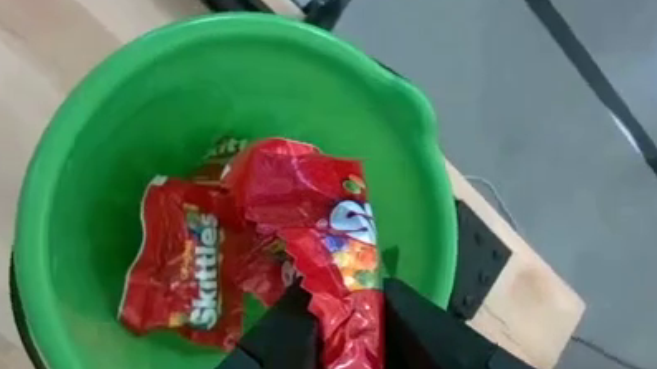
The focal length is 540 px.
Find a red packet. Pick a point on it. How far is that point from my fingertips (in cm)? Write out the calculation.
Where the fingertips would meet: at (362, 307), depth: about 10.9 cm
Red packet: at (182, 297), depth: about 25.8 cm
Forward = object depth - fingertip depth = 25.8 - 10.9 = 14.9 cm
Right of the fingertips: about -7.1 cm
Down from the fingertips: about 2.0 cm
Total distance = sqrt(forward^2 + right^2 + down^2) = sqrt(14.9^2 + (-7.1)^2 + 2.0^2) = 16.6 cm
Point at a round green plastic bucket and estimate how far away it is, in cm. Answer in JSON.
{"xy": [249, 76], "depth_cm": 23.3}
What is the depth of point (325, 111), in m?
0.249
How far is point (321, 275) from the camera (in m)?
0.093
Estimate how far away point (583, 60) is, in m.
1.601
